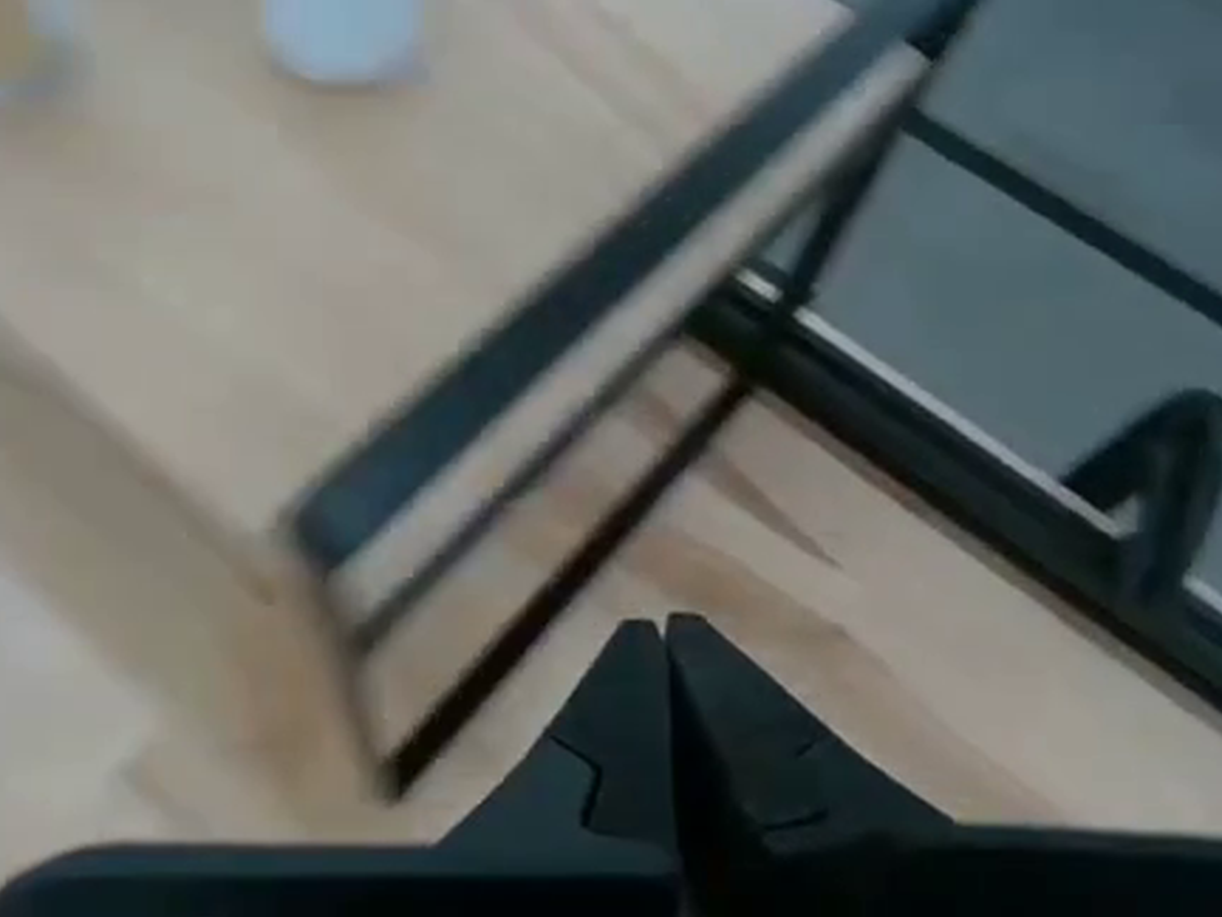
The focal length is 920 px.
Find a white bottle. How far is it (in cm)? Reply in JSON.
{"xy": [343, 32], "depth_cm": 18.0}
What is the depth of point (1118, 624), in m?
0.319
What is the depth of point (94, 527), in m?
0.292
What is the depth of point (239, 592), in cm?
28.8
